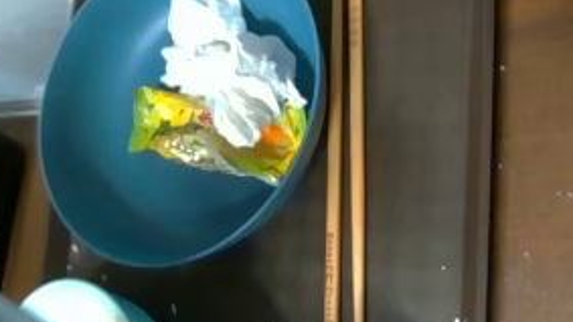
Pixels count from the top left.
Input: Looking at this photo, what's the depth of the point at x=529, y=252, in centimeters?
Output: 32.2cm
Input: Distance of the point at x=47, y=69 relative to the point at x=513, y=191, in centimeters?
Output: 32.7cm
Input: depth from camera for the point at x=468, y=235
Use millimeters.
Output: 335mm
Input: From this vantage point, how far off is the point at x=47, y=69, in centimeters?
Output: 47.0cm
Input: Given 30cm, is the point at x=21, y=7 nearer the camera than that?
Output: no
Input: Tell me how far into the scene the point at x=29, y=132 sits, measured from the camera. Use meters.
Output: 0.497m
